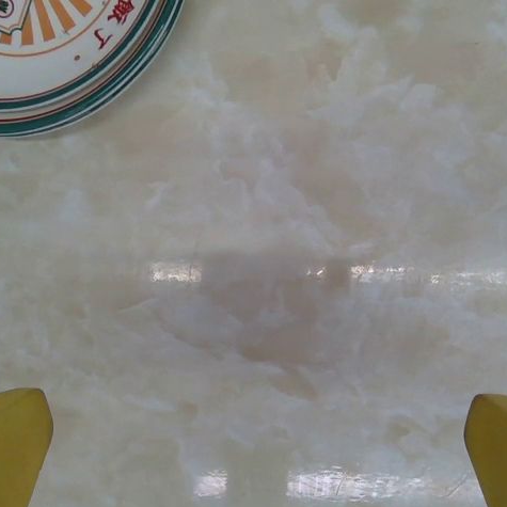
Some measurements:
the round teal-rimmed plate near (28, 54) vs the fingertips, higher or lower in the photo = Higher.
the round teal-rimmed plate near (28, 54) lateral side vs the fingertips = Left.
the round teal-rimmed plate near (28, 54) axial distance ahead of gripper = 0.173 m.
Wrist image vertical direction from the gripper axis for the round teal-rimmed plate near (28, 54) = Up.
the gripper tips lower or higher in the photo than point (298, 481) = Higher.
